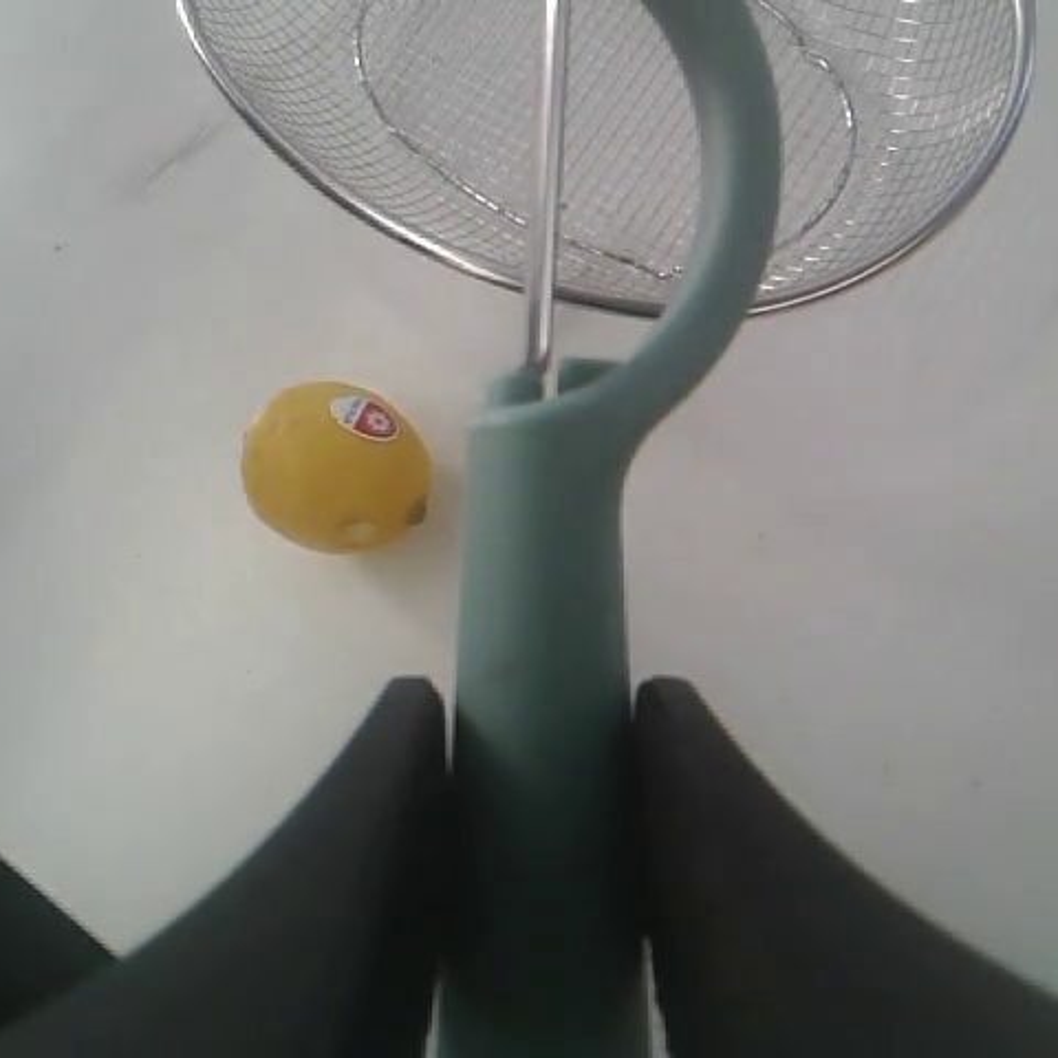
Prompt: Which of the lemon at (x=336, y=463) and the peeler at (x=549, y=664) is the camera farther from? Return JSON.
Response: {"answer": "lemon"}

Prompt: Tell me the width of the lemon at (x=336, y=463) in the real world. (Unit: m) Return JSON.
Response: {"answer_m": 0.061}

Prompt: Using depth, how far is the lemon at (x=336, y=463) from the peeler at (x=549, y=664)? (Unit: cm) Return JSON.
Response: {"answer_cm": 23.6}

